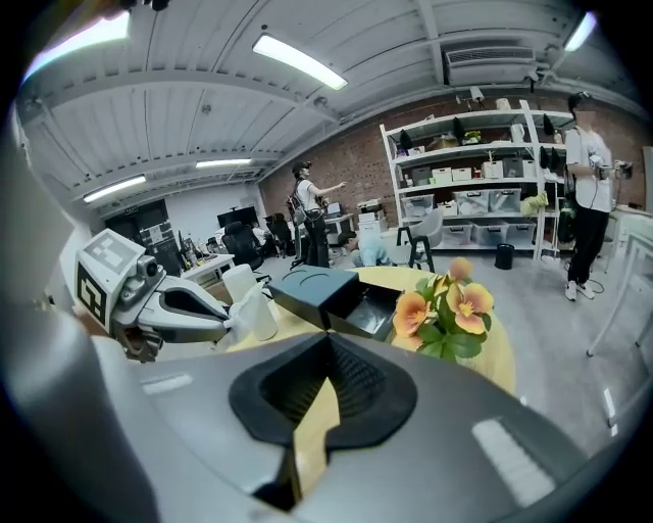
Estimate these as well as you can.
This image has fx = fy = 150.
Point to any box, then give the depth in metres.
317,290, 0.3 m
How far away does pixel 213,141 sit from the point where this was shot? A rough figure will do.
around 2.2 m
